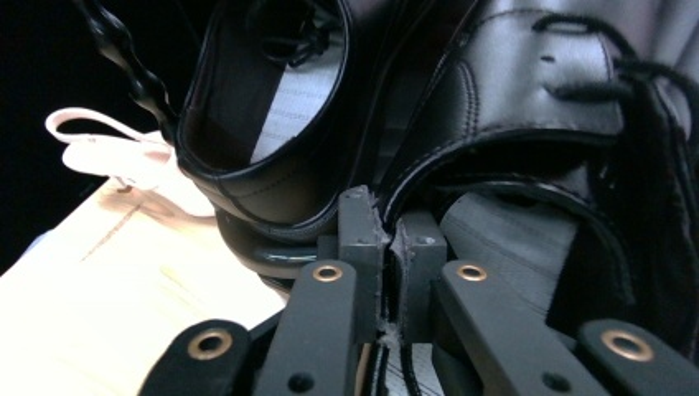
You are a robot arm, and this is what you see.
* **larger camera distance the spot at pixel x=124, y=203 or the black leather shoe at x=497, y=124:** spot at pixel x=124, y=203
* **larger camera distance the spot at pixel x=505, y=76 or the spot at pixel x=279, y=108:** spot at pixel x=279, y=108
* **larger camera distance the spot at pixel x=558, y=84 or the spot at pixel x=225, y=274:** spot at pixel x=225, y=274
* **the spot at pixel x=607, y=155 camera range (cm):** 9
